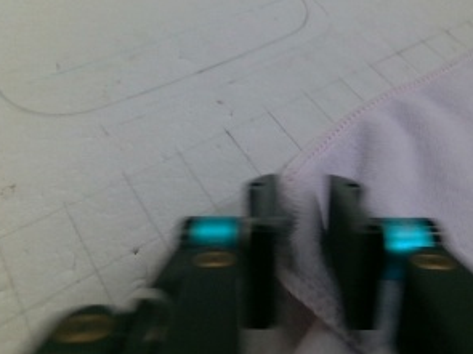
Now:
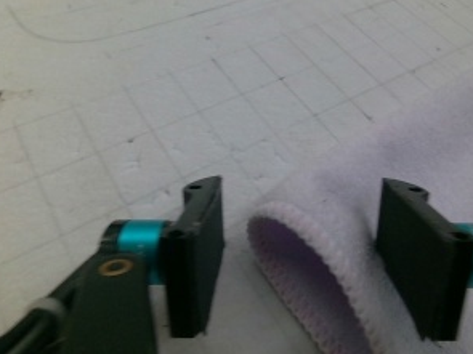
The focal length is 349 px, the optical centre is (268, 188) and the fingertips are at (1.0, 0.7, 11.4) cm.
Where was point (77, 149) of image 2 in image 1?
[72, 268]
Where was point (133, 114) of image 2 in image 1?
[138, 213]
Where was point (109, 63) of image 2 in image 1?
[107, 142]
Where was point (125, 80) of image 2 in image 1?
[126, 166]
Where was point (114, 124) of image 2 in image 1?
[115, 228]
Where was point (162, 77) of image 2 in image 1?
[170, 159]
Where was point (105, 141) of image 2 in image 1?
[105, 254]
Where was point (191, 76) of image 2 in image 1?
[203, 155]
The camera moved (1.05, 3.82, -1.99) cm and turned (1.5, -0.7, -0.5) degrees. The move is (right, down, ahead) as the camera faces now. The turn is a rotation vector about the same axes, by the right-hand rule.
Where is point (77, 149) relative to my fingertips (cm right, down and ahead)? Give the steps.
In image 1: (72, 268)
Lens distortion: small
With the camera's turn undone = (72, 268) rotated by (-1.5, 0.7, 0.5) degrees = (76, 275)
Parallax in y = 275 - 149 = 126 px
Pixels from centre = 275 - 188 = 87 px
Depth = (focal length * move down - pixels from centre * move ahead) / parallax = (349 * 3.82 - 87 * (-1.99)) / 126 = (1333.18 - (-173.13)) / 126 = 1506.31 / 126 = 12.0 cm
Right of the camera = (x - centre x) * depth / focal length = (77 - 268) * 12.0 / 349 = -6.6 cm
Down from the camera = (y - centre y) * depth / focal length = (149 - 188) * 12.0 / 349 = -1.3 cm
From the fingertips = (right, down, depth) - fingertips = (-6.6, -1.3, 12.0) - (1.0, 0.7, 11.4) = (-7.6, -2.0, 0.6) cm
Would the fingertips close on that exact spot? no
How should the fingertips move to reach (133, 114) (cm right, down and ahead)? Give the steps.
In image 1: (138, 213)
Lens distortion: small
With the camera's turn undone = (138, 213) rotated by (-1.5, 0.7, 0.5) degrees = (142, 221)
Parallax in y = 221 - 114 = 107 px
Pixels from centre = 221 - 188 = 33 px
Depth = (focal length * move down - pixels from centre * move ahead) / parallax = (349 * 3.82 - 33 * (-1.99)) / 107 = (1333.18 - (-65.67)) / 107 = 1398.85 / 107 = 13.1 cm
Right of the camera = (x - centre x) * depth / focal length = (133 - 268) * 13.1 / 349 = -5.1 cm
Down from the camera = (y - centre y) * depth / focal length = (114 - 188) * 13.1 / 349 = -2.8 cm
From the fingertips = (right, down, depth) - fingertips = (-5.1, -2.8, 13.1) - (1.0, 0.7, 11.4) = (-6.1, -3.5, 1.7) cm
Would the fingertips close on that exact spot? no
